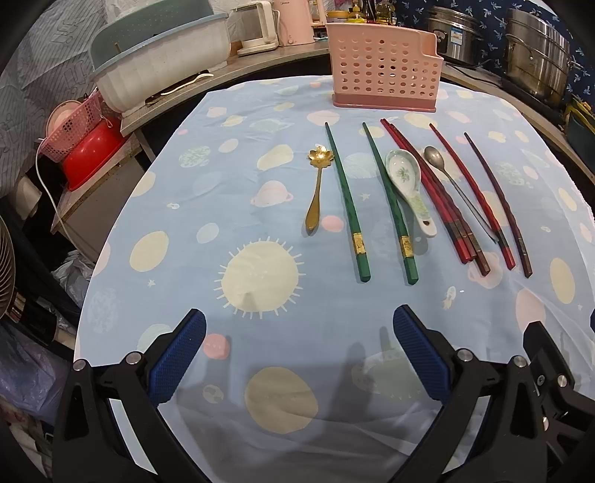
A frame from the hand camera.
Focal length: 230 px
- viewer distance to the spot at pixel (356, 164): 23.5cm.
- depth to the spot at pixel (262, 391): 12.4cm.
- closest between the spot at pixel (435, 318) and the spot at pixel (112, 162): The spot at pixel (435, 318).
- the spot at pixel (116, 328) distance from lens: 15.4cm.
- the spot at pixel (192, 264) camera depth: 19.0cm.
